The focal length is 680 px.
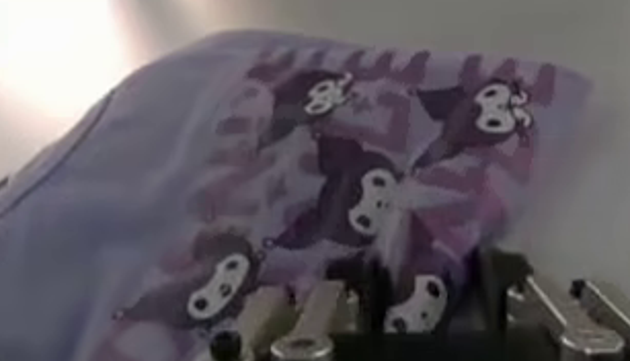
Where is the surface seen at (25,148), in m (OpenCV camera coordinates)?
(-0.193, -0.023, 0.490)

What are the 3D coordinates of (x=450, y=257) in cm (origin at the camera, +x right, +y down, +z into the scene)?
(4.4, 2.5, 21.9)

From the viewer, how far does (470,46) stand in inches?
14.16

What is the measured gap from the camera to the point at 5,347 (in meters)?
0.287

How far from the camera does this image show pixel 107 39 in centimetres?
61.6

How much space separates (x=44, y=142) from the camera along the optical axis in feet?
1.592

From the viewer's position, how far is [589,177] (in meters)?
0.242

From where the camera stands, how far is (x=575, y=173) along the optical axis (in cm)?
24.7

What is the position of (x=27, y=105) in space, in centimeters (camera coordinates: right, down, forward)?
(-22.1, -5.9, 56.1)

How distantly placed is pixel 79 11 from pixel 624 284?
66.6cm

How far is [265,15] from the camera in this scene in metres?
0.519

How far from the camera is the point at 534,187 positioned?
253 mm

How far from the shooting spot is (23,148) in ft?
1.622

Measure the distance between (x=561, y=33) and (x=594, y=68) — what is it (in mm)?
44

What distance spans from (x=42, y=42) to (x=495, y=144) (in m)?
0.569
